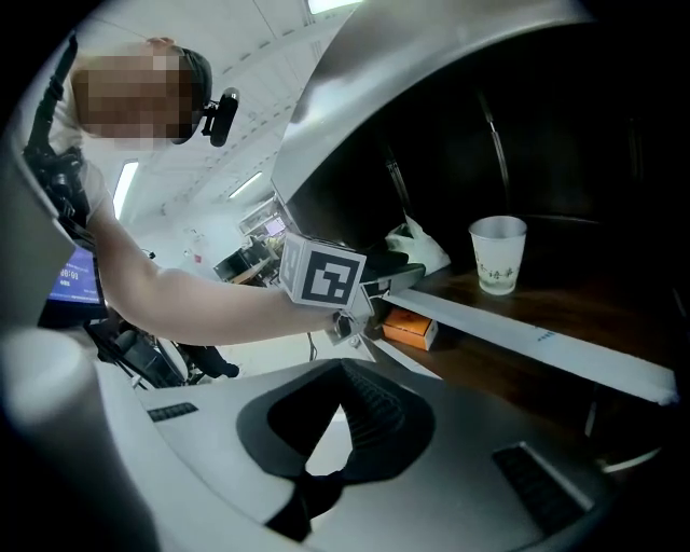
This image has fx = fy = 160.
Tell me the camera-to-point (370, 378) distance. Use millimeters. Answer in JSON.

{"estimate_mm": 76}

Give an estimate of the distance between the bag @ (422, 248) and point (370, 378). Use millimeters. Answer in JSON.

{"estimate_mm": 233}

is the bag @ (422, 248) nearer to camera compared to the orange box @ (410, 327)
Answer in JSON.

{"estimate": true}

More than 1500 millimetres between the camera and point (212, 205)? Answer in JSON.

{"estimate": true}

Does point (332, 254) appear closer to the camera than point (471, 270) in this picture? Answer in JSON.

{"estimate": true}

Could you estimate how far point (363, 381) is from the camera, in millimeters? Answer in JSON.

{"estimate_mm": 78}

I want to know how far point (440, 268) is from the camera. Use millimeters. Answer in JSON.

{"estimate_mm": 268}

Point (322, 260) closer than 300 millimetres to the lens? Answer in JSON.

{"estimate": true}

